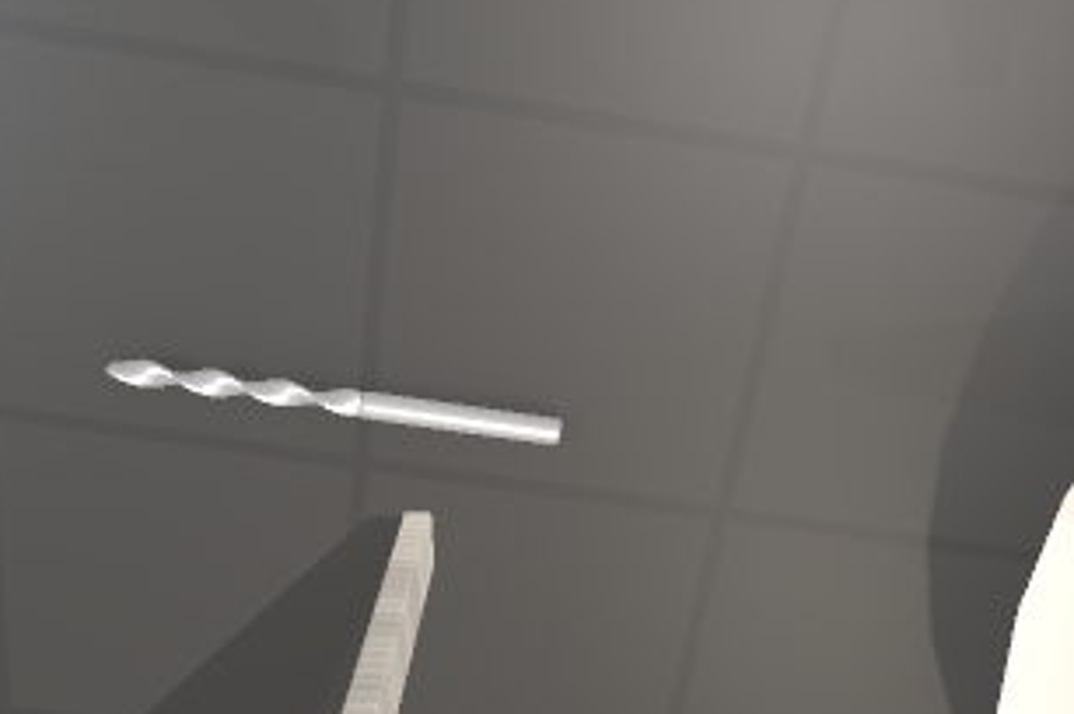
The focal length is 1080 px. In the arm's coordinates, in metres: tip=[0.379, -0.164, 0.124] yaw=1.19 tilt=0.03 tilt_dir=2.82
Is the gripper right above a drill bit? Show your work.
Drill bit: pixel (351, 404)
Spot straight below the gripper: (752, 346)
Error right in the picture: about -0.053 m
Error up in the picture: about -0.007 m
Picture right, in the arm's axes = (cos(yaw), sin(yaw)) = (cos(1.19), sin(1.19)) = (0.372, 0.928)
Picture up, in the arm's axes = (-sin(yaw), cos(yaw)) = (-0.928, 0.372)
Move = error right * picture right + error up * picture up = -0.053 * (0.372, 0.928) + (-0.007) * (-0.928, 0.372) = (-0.013, -0.052) m
New position = tip + move = (0.379, -0.164) + (-0.013, -0.052) = (0.366, -0.216) m
Distance to move = sqrt((-0.013)^2 + (-0.052)^2) = 0.054 m
Lined up (within 0.02 m)? 0.054 >= 0.02, so no
